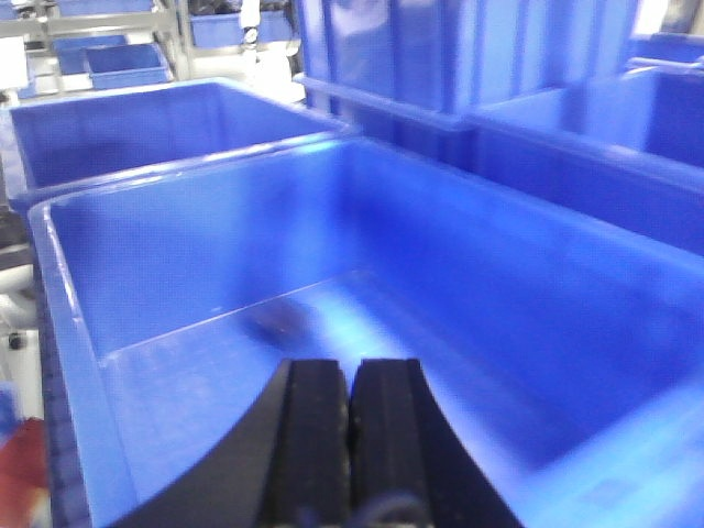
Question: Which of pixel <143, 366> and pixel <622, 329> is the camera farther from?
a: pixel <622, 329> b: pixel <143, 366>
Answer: b

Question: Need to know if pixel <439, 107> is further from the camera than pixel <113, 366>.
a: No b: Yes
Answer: b

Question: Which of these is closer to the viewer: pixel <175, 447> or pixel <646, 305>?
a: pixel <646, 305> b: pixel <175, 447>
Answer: a

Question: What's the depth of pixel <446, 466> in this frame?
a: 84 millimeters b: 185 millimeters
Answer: a

